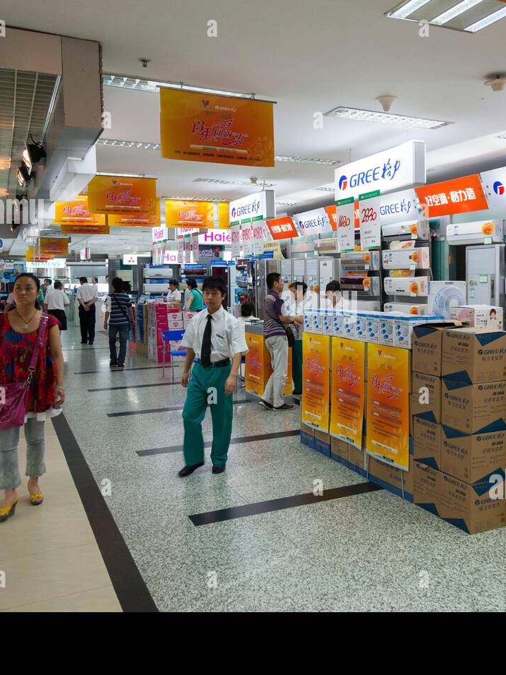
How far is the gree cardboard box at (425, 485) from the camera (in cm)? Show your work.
Edge pixels: (413, 460), (439, 516)
True size: about 43.5 cm
Size in the image = sqrt((439 - 413)^2 + (516 - 460)^2) = 62 px
Focal length: about 590 px
Depth = focal length * true size / size in the image = 590 * 43.5 / 62 = 414.0 cm
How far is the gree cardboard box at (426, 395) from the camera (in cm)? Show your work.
Edge pixels: (426, 375), (425, 419)
True size: about 31.4 cm
Size in the image = sqrt((426 - 425)^2 + (419 - 375)^2) = 44 px
Depth = focal length * true size / size in the image = 590 * 31.4 / 44 = 421.0 cm
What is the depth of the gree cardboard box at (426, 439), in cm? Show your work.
Edge pixels: (426, 419), (426, 465)
True size: about 32.7 cm
Size in the image = 465 - 419 = 46 px
Depth = focal length * true size / size in the image = 590 * 32.7 / 46 = 419.4 cm
